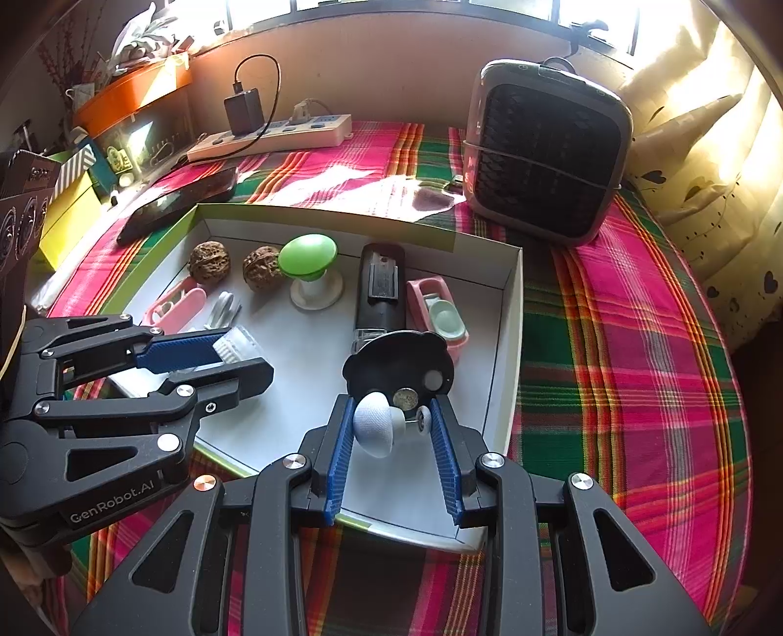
the pink case at pixel x=437, y=308 range from camera = 14 centimeters
the white fabric-covered knob at pixel x=374, y=423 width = 2 centimeters
depth reading for the white fabric-covered knob at pixel x=374, y=423 = 10 centimeters
